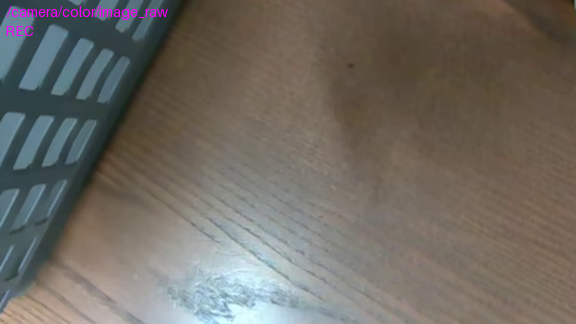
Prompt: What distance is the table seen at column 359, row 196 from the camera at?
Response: 27.5cm

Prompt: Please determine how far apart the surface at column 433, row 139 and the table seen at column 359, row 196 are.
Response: 5.0cm

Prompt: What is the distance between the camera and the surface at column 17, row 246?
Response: 23.0cm

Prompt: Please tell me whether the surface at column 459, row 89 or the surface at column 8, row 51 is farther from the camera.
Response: the surface at column 459, row 89

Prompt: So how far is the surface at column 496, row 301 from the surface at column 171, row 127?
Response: 20.8cm

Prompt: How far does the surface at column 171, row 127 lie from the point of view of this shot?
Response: 28.7cm

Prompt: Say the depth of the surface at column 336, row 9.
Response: 27.8cm

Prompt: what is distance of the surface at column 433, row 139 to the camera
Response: 27.1cm

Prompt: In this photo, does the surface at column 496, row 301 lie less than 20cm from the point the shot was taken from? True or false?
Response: false

